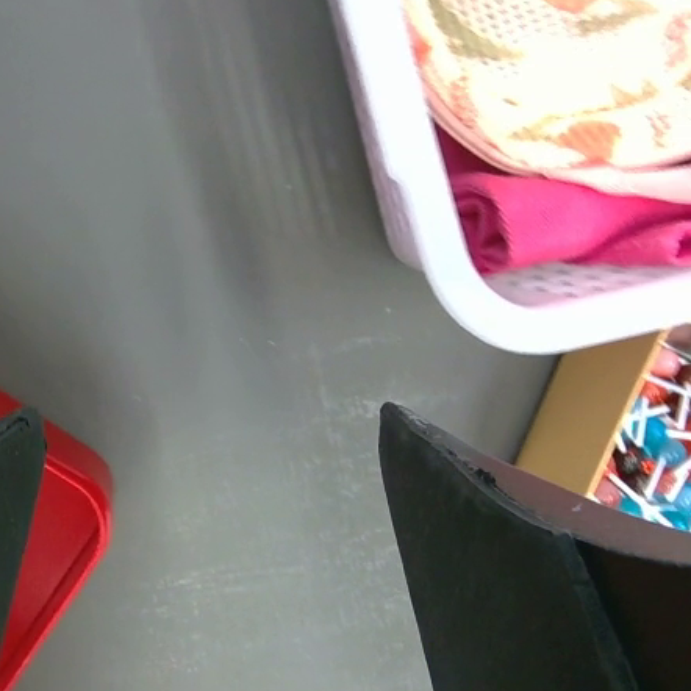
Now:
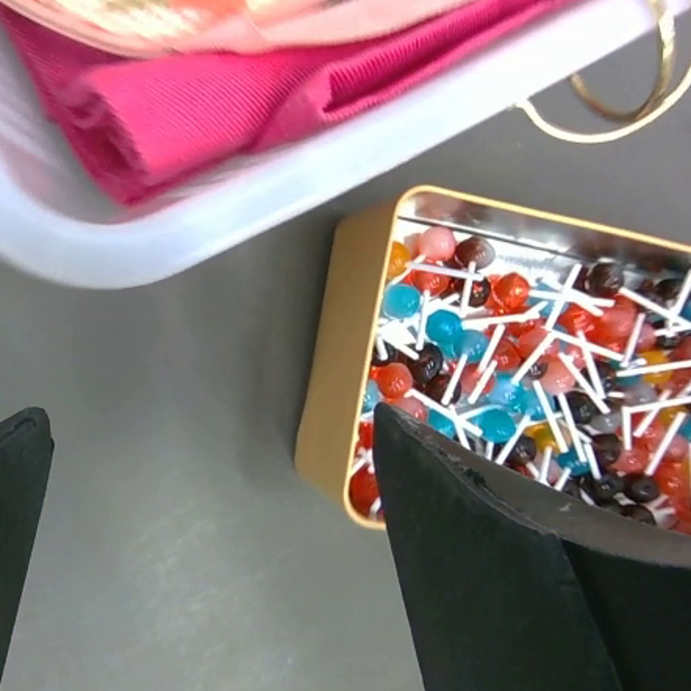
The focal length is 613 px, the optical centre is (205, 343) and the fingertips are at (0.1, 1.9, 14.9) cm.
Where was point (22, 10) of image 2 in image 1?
[443, 122]
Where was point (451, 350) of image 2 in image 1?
[648, 452]
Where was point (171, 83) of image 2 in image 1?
[536, 199]
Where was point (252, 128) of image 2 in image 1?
[590, 248]
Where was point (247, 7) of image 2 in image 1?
[612, 159]
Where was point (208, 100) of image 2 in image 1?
[565, 219]
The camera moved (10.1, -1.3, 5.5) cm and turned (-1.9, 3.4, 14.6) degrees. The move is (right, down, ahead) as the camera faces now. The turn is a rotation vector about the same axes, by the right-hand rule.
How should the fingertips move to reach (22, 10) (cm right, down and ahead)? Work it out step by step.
Same point in image 1: (443, 122)
Lens distortion: small
With the camera's turn undone = (443, 122) rotated by (1.9, -3.4, -14.6) degrees = (340, 55)
Disparity in x = 340 − 22 = 318 px
Pixels from centre = 340 − 205 = 135 px
Depth = (focal length × move right − pixels from centre × move ahead) / disparity = (613 × 10.1 − 135 × 5.5) / 318 = (6191.3 − 742.5) / 318 = 5448.8 / 318 = 17.1 cm
Right of the camera = (x − centre x) × depth / focal length = (22 − 205) × 17.1 / 613 = -5.1 cm
Down from the camera = (y − centre y) × depth / focal length = (10 − 343) × 17.1 / 613 = -9.3 cm
From the fingertips = (right, down, depth) − fingertips = (-5.1, -9.3, 17.1) − (0.1, 1.9, 14.9) = (-5.2, -11.2, 2.2) cm
Between the fingers? no
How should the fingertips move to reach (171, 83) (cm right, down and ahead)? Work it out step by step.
Same point in image 1: (536, 199)
Lens distortion: small
With the camera's turn undone = (536, 199) rotated by (1.9, -3.4, -14.6) degrees = (446, 109)
Disparity in x = 446 − 171 = 275 px
Pixels from centre = 446 − 205 = 241 px
Depth = (focal length × move right − pixels from centre × move ahead) / disparity = (613 × 10.1 − 241 × 5.5) / 275 = (6191.3 − 1325.5) / 275 = 4865.8 / 275 = 17.7 cm
Right of the camera = (x − centre x) × depth / focal length = (171 − 205) × 17.7 / 613 = -1.0 cm
Down from the camera = (y − centre y) × depth / focal length = (83 − 343) × 17.7 / 613 = -7.5 cm
From the fingertips = (right, down, depth) − fingertips = (-1.0, -7.5, 17.7) − (0.1, 1.9, 14.9) = (-1.1, -9.4, 2.8) cm
Between the fingers? no
